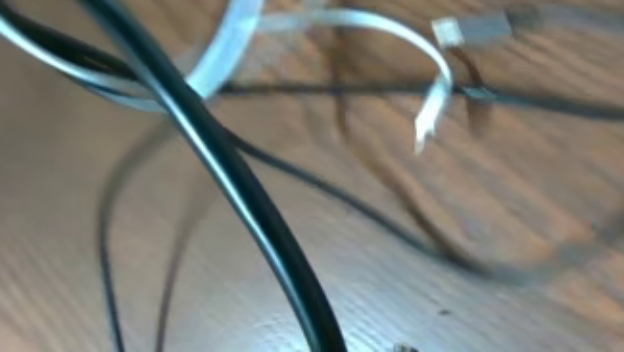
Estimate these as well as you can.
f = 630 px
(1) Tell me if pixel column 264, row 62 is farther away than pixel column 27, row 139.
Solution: no
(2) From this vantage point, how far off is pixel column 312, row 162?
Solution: 297 mm
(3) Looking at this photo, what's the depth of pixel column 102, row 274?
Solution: 341 mm
